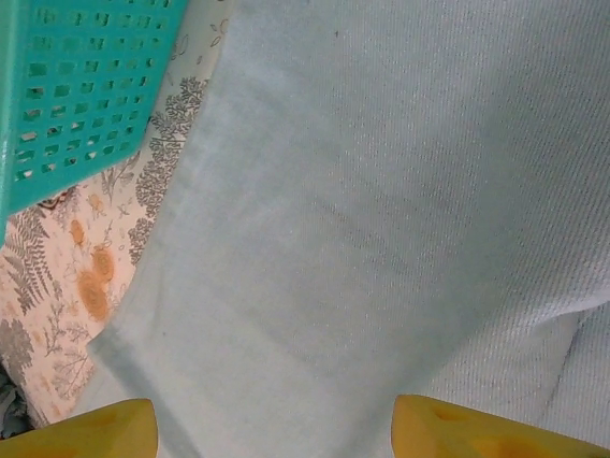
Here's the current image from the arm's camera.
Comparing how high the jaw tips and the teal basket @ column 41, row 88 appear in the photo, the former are lower.
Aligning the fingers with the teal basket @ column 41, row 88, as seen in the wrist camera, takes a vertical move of 62 mm up.
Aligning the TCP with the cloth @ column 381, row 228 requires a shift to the right.
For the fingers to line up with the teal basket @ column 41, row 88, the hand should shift 97 mm left.
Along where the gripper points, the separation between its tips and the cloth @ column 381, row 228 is 108 mm.
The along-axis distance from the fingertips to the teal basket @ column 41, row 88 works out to 122 mm.
